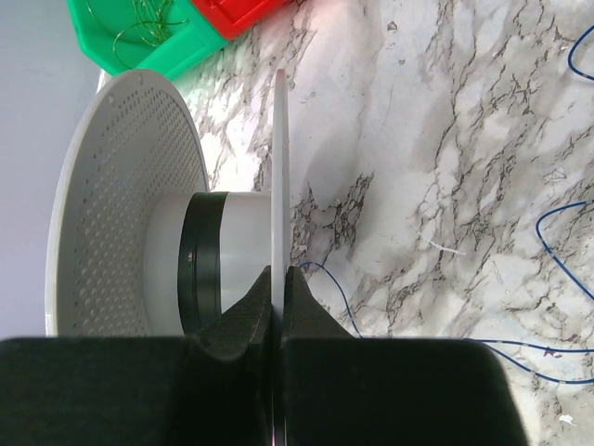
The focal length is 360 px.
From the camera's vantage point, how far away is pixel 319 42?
283mm

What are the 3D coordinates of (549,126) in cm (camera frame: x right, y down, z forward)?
(15.0, -6.0, 21.6)

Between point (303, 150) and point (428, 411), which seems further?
point (303, 150)

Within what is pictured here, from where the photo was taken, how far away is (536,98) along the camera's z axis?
0.711ft

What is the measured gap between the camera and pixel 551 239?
0.741 ft

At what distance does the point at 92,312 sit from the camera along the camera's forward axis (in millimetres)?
121

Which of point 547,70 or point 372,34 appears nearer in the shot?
point 547,70

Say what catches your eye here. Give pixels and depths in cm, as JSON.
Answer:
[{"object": "white spool", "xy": [121, 186], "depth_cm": 13.7}]

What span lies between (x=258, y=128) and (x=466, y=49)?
0.176m

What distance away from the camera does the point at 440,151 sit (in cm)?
25.2

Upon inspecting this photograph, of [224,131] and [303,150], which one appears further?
[224,131]

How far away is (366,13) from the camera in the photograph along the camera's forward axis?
26.1 centimetres

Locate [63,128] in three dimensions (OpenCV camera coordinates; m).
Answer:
(-0.296, -0.124, 0.450)

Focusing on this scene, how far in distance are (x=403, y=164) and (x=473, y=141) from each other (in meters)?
0.049

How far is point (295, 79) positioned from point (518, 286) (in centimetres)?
22.8

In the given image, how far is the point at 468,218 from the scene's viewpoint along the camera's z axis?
250 millimetres

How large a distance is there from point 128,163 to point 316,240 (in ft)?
0.651

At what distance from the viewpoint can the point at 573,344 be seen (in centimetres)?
23.0
